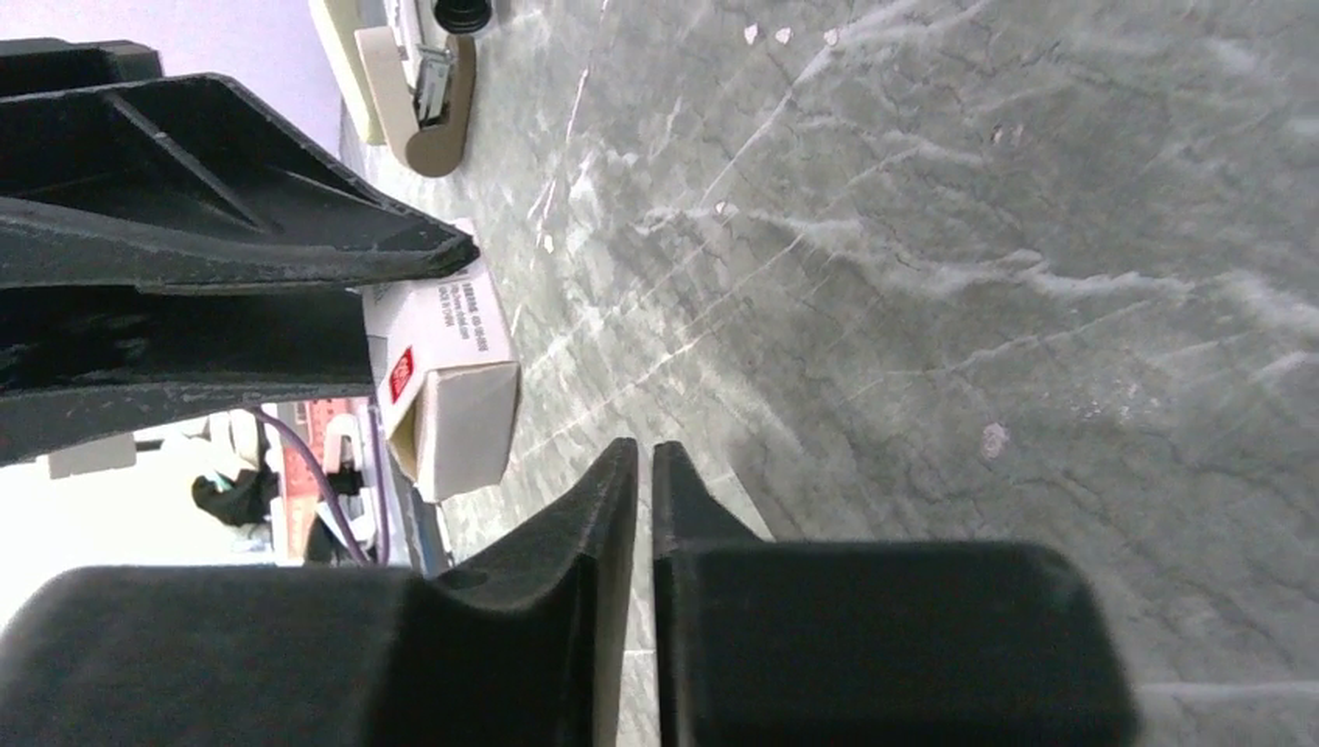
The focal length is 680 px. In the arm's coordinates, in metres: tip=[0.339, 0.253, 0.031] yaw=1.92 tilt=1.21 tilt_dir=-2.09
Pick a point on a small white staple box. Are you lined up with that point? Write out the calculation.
Small white staple box: at (447, 366)
Going straight down, the gripper lands at: (645, 455)
Gap right in the picture ≈ 0.015 m (as if seen from straight overhead; perspective puts the point's pixel left of the landing spot)
Gap up in the picture ≈ 0.022 m
Picture right, in the arm's axes = (cos(yaw), sin(yaw)) = (cos(1.92), sin(1.92)) = (-0.342, 0.940)
Picture up, in the arm's axes = (-sin(yaw), cos(yaw)) = (-0.940, -0.342)
Move = gap right * picture right + gap up * picture up = 0.015 * (-0.342, 0.940) + 0.022 * (-0.940, -0.342) = (-0.026, 0.007) m
Target = tip + move = (0.339, 0.253) + (-0.026, 0.007) = (0.313, 0.260) m
Length of the move = sqrt((-0.026)^2 + 0.007^2) = 0.027 m
Lined up (within 0.02 m)? 0.027 >= 0.02, so no
